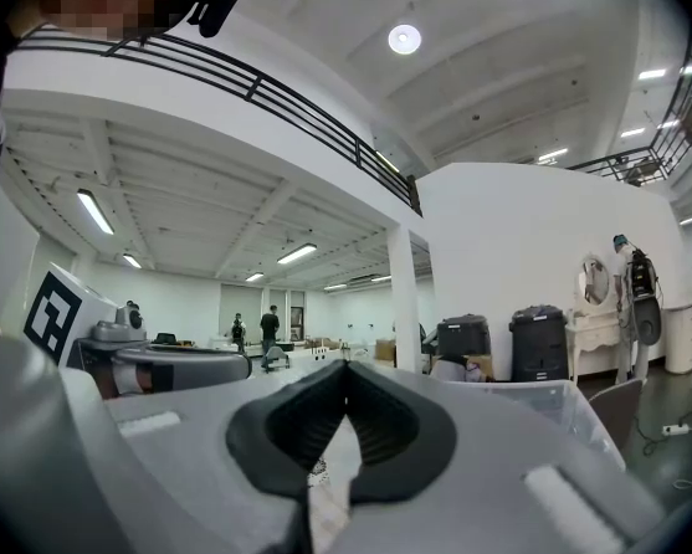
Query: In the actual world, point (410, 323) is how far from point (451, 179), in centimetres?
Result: ~255.8 centimetres
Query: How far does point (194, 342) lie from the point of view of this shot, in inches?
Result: ~174.4 inches
